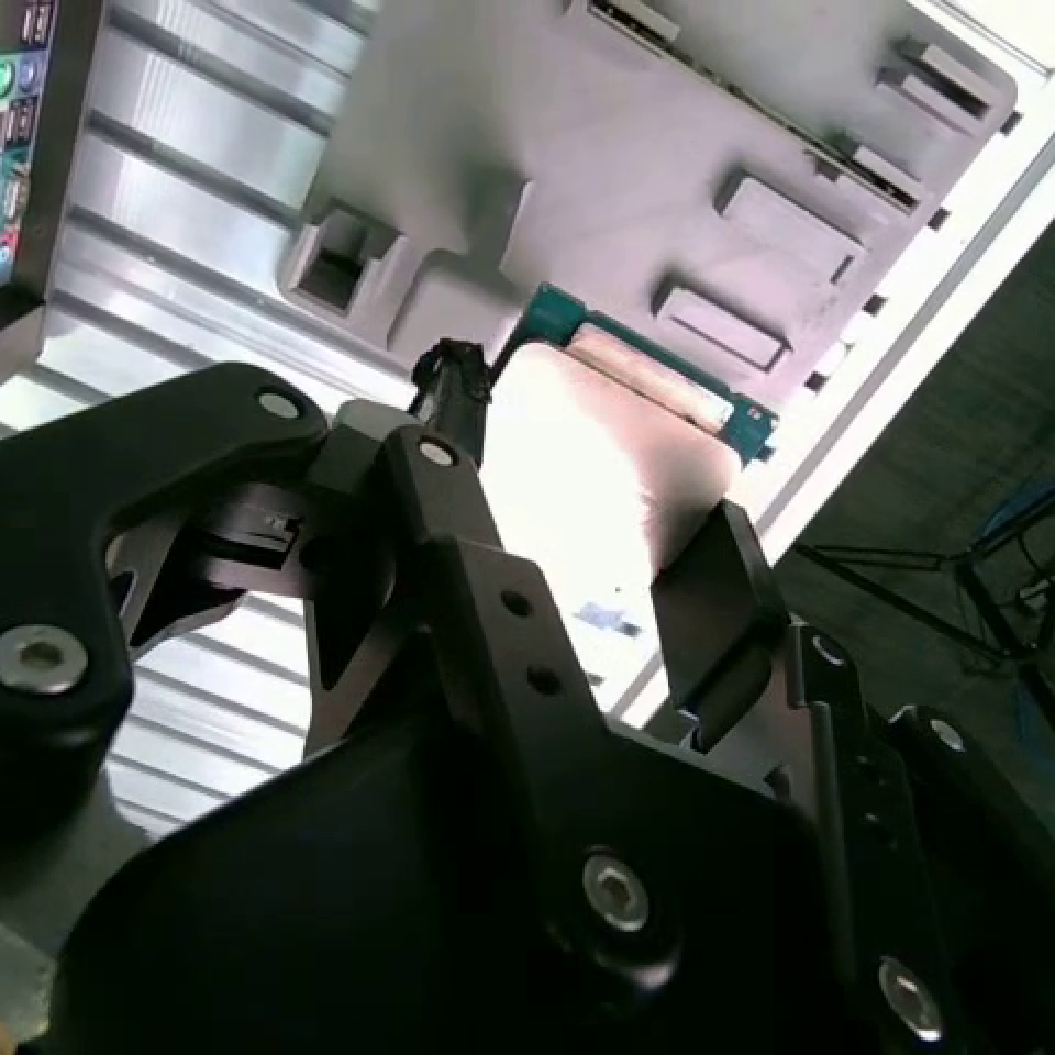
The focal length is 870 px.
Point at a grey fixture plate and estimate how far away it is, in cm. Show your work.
Location: (515, 148)
Endpoints: (333, 139), (932, 217)
Apparent span = √((932 - 333)² + (217 - 139)²) = 604 px
True span ≈ 23.3 cm
Distance from the camera = focal length × true span / apparent span = 870 × 23.3 / 604 = 33.6 cm
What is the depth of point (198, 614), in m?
0.104
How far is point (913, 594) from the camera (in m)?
1.400
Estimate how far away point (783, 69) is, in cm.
31.1
